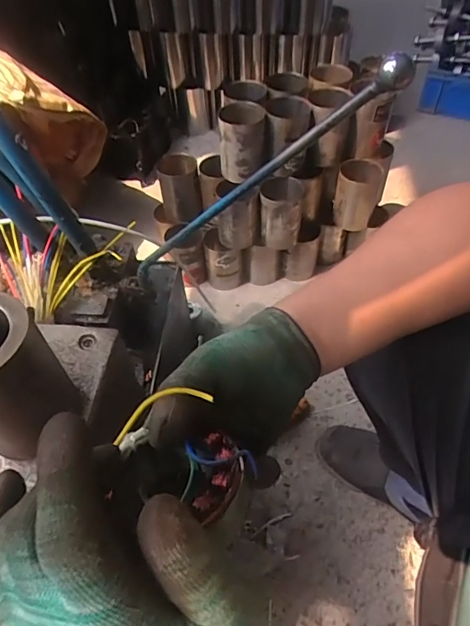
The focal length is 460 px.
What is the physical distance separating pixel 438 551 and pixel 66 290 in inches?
21.52

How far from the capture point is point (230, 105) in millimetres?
927

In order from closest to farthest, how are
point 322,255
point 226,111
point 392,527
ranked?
point 392,527, point 226,111, point 322,255

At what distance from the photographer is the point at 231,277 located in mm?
1118

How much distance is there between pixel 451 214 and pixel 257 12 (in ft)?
4.230

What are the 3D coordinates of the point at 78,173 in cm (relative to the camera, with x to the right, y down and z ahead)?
(-38.2, -34.0, 111.7)

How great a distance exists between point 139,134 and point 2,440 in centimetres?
119.0

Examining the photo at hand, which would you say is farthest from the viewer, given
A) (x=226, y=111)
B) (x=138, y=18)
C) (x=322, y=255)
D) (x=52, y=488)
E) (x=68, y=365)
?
(x=138, y=18)

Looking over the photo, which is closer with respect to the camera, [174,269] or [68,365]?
[68,365]

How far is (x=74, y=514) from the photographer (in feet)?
0.546

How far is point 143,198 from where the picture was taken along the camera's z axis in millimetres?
1351

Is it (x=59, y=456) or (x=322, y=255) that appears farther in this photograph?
(x=322, y=255)

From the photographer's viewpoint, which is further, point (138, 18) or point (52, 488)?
point (138, 18)

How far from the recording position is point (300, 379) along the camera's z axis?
340mm

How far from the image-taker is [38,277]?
0.614 m

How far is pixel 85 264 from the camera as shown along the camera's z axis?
636 millimetres

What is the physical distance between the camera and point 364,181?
965 mm

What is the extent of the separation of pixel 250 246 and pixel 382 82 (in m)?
0.670

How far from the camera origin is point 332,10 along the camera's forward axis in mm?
1188

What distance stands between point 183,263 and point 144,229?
370 mm

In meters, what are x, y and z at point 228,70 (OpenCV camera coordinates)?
(-0.021, -0.793, 1.494)

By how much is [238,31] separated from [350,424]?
116.3cm

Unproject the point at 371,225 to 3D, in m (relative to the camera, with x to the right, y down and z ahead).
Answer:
(0.318, -0.204, 1.069)
